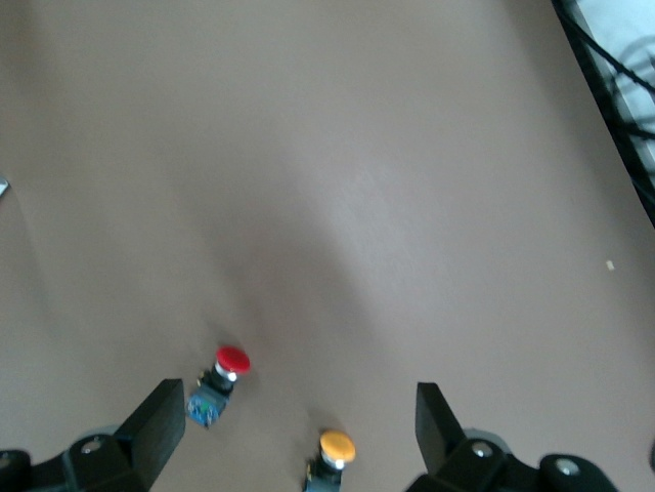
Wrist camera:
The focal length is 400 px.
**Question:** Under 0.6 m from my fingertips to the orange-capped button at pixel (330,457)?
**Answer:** yes

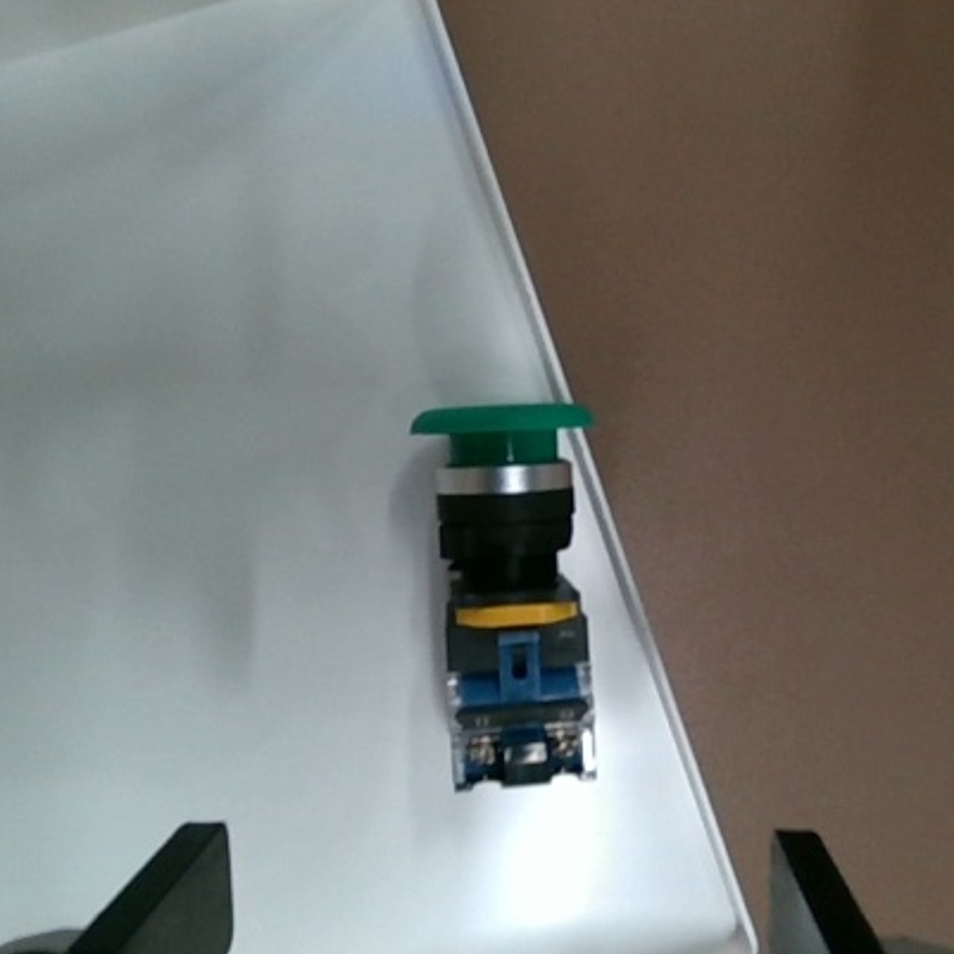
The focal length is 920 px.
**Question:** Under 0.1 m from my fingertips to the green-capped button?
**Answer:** yes

